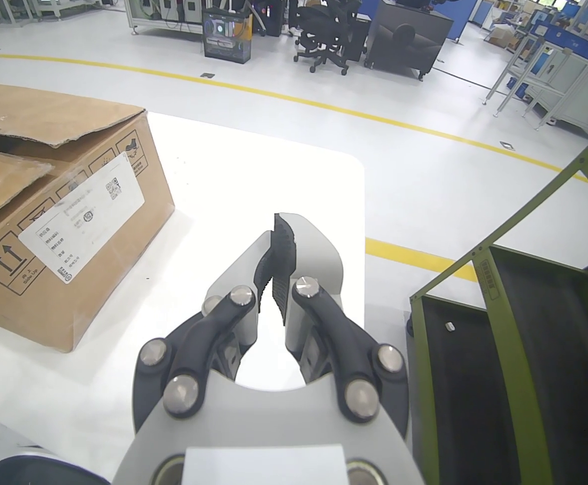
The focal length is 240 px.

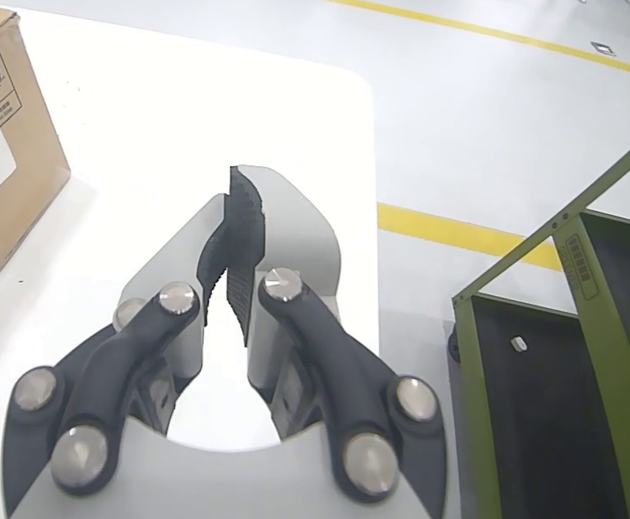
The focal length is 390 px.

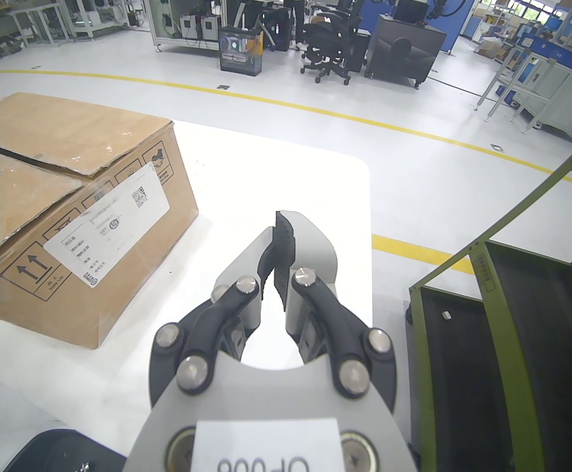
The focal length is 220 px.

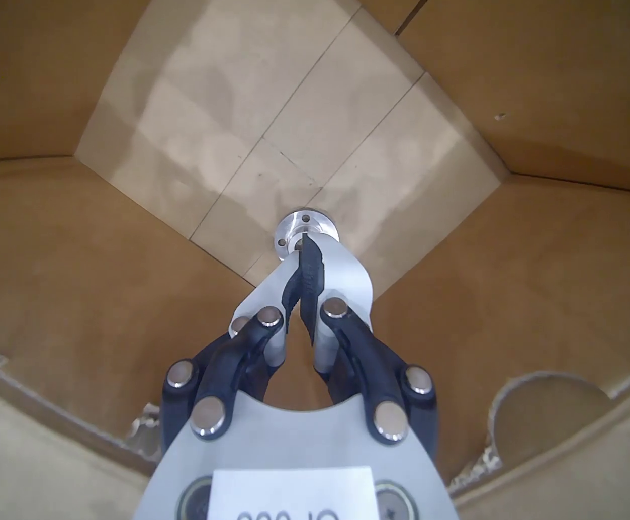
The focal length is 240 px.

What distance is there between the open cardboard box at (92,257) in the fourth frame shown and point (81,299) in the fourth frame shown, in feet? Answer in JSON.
{"result_ft": 0.1}
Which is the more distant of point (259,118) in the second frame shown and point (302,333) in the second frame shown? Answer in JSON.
{"result": "point (259,118) in the second frame shown"}
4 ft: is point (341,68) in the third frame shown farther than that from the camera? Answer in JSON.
{"result": true}
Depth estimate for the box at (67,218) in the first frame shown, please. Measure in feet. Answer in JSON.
{"result_ft": 0.6}
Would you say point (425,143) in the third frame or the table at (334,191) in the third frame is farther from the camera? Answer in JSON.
{"result": "point (425,143) in the third frame"}
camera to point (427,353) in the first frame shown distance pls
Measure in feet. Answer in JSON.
{"result_ft": 2.7}
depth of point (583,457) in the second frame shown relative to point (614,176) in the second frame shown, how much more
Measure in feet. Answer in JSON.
{"result_ft": 0.8}
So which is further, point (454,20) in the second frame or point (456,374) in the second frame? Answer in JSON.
{"result": "point (454,20) in the second frame"}
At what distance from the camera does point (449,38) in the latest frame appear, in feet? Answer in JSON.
{"result_ft": 0.4}
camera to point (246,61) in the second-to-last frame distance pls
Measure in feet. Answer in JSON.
{"result_ft": 8.2}
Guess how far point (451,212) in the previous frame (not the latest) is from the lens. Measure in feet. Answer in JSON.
{"result_ft": 4.5}
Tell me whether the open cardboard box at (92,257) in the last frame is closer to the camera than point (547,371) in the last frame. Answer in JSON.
{"result": false}
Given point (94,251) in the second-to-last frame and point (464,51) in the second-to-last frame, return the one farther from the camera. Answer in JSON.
{"result": "point (464,51) in the second-to-last frame"}
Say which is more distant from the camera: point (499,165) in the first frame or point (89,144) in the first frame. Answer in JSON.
{"result": "point (499,165) in the first frame"}
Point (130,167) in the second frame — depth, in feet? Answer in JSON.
{"result_ft": 1.2}
